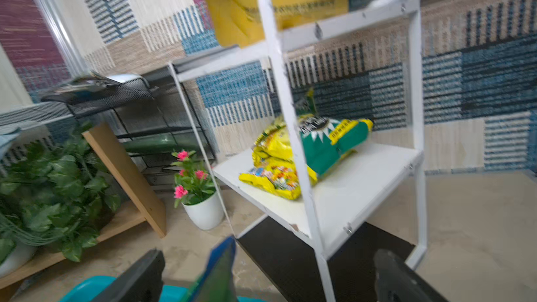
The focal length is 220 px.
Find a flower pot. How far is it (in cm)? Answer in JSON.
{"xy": [205, 213], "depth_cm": 54.5}
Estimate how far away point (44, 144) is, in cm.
67.6
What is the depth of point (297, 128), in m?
0.163
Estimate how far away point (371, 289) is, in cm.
32.5
